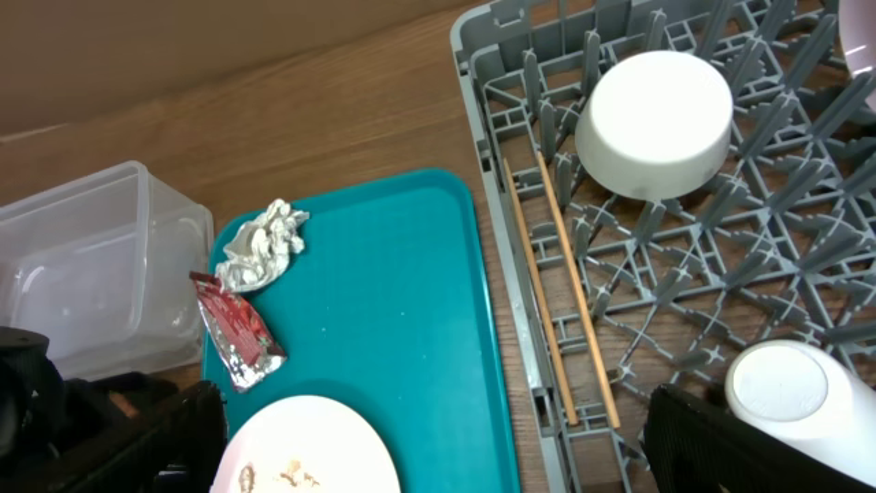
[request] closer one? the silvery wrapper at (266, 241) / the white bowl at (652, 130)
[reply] white bowl
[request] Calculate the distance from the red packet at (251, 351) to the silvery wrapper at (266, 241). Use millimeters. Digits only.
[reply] 112
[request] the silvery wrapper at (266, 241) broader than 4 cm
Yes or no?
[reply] yes
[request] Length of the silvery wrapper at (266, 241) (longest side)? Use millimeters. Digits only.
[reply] 105
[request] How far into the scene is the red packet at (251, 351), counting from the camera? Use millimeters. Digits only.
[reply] 427
